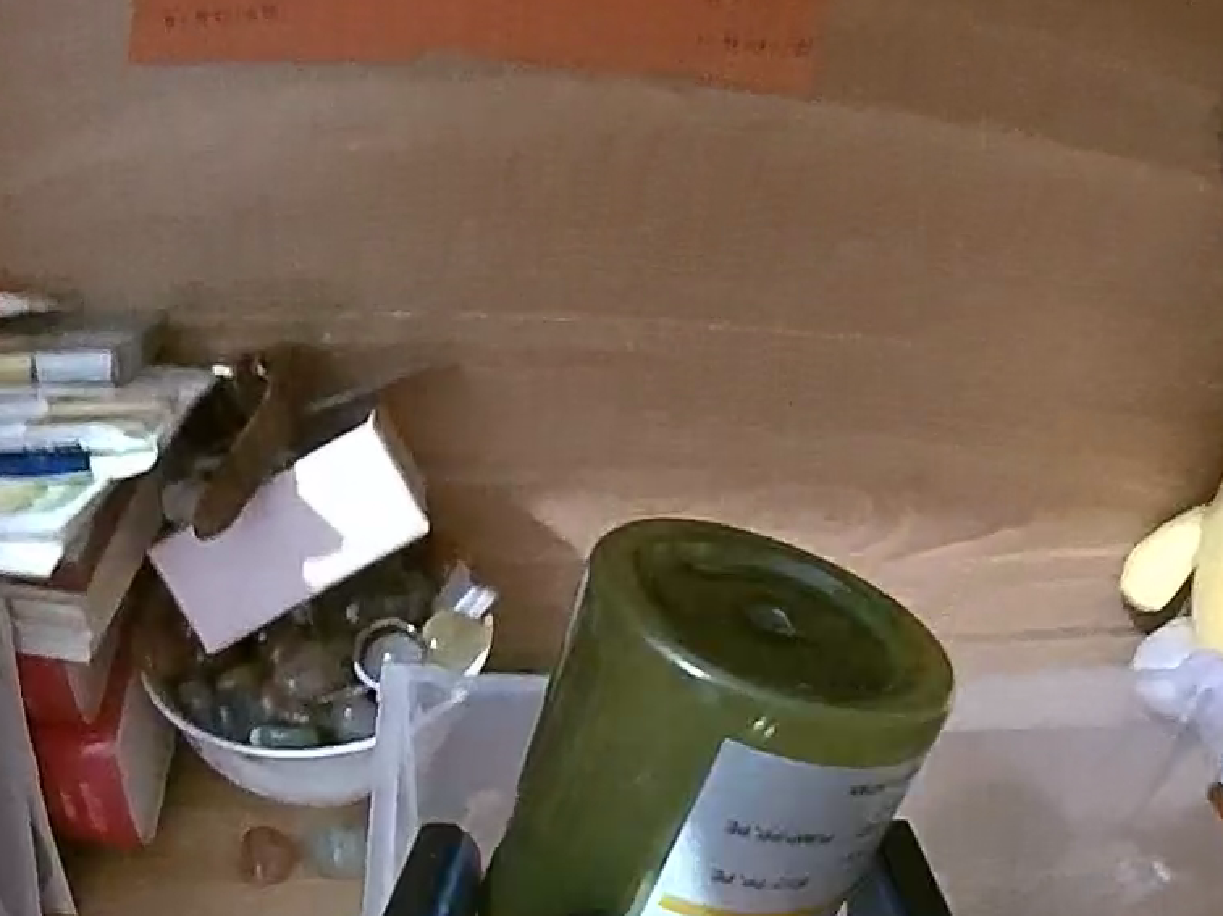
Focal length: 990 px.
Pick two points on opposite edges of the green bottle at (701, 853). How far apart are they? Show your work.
Real span ≈ 3.5 cm
Opposite edges: (519, 795), (841, 899)
Span in the image = √((841 − 519)² + (899 − 795)²) = 338 px
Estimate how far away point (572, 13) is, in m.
0.249
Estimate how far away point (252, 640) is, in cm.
25.9
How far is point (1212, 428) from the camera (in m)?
0.379
